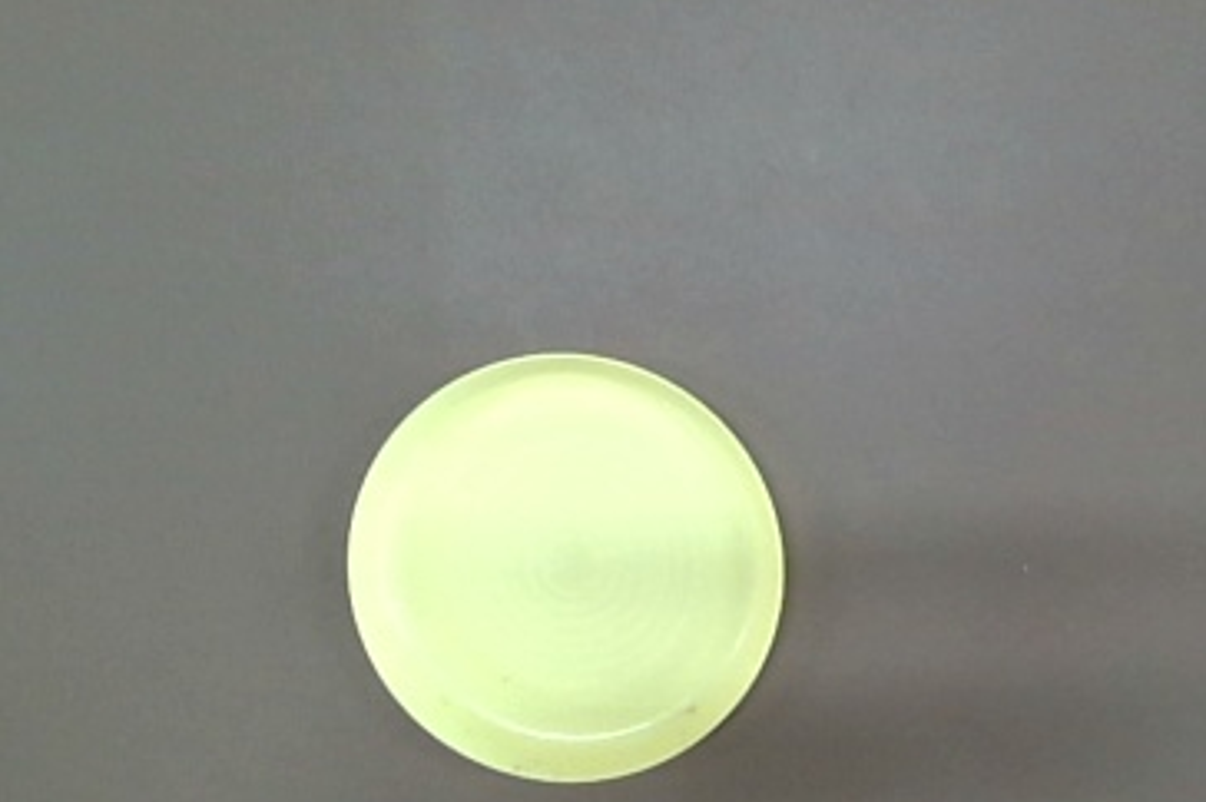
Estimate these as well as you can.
Prompt: Tell me how far into the scene the yellow plate near 568,568 sits, measured from the camera.
Response: Roughly 55.9 cm.

Prompt: how wide would u say the yellow plate near 568,568 is
Response: Roughly 18.8 cm.

